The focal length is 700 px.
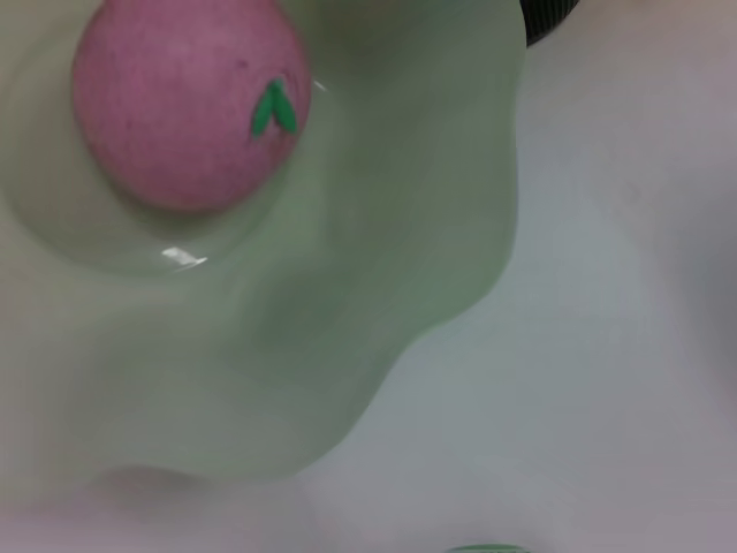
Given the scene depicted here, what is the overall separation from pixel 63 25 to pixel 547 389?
0.201 m

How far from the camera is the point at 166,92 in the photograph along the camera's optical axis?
0.581 ft

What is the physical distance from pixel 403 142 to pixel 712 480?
0.157m

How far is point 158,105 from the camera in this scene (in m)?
0.178

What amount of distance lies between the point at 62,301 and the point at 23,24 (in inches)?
3.61

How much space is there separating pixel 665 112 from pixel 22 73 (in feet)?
0.746

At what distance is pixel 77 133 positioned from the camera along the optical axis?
226mm

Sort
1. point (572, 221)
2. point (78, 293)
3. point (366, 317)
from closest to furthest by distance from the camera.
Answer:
point (366, 317)
point (78, 293)
point (572, 221)

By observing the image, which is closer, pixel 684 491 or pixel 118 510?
pixel 118 510

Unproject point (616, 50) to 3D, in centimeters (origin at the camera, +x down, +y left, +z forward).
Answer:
(-8.7, -9.8, 27.0)

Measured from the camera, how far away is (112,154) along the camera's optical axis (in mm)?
188

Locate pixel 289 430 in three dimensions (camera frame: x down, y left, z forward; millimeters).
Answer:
(38, 18, 174)

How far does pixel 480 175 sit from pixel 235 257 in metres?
0.084

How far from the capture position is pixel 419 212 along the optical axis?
0.680 feet

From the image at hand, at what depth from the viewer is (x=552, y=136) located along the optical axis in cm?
25.8

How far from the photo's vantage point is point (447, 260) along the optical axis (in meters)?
0.194

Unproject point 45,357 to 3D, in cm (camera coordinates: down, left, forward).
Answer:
(2.2, 9.0, 20.3)

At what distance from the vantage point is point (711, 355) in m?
0.253

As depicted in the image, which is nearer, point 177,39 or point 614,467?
point 177,39

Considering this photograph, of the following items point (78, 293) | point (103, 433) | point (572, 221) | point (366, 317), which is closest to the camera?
point (103, 433)

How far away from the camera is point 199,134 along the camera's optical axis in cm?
18.3

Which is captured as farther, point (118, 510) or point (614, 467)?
point (614, 467)

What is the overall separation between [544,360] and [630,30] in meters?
0.134
